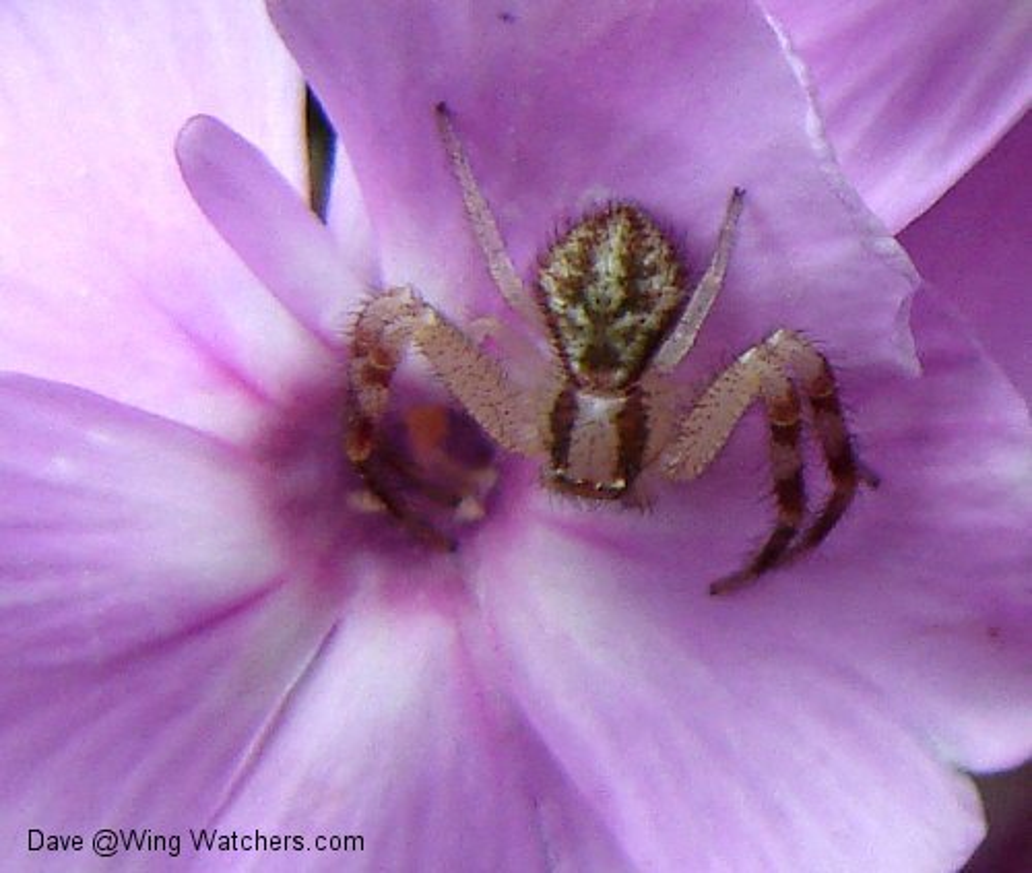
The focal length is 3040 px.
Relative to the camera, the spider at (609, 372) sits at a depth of 0.061 m.
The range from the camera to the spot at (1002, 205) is 0.060 m.
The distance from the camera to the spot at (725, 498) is 0.061 m.
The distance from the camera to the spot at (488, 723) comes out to 0.062 m.
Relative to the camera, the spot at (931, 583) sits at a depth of 0.057 m.
